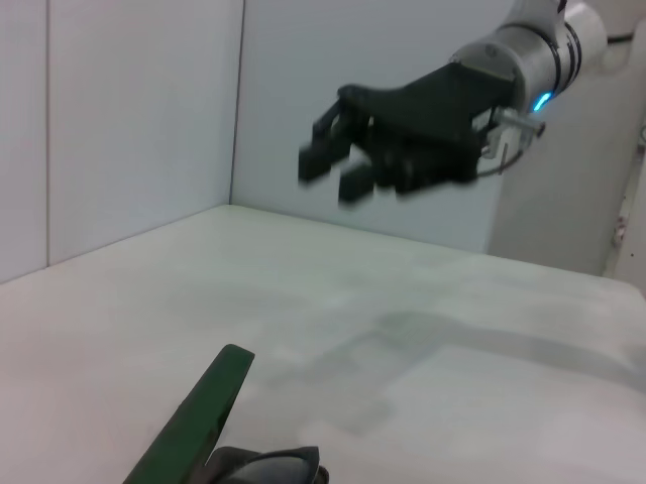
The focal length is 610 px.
What's the z-distance of pixel (x=170, y=364) from the camera (m)? Roughly is fine.
0.45
What depth would a depth sensor at the camera report for pixel (x=538, y=244) (m)? Roughly is fine.
1.84
which one is more distant pixel (x=561, y=314) or pixel (x=372, y=447)
pixel (x=561, y=314)
Is the separation between pixel (x=618, y=158) and the camera under 1 metre?
Nope
Work out whether pixel (x=236, y=168) or pixel (x=341, y=292) is the more distant one.
pixel (x=236, y=168)
What distance is there between pixel (x=618, y=158) and pixel (x=170, y=364) (m)? Roughly is fine.
1.66
Pixel (x=236, y=168) and pixel (x=372, y=447): distance (m)? Roughly is fine.
0.63
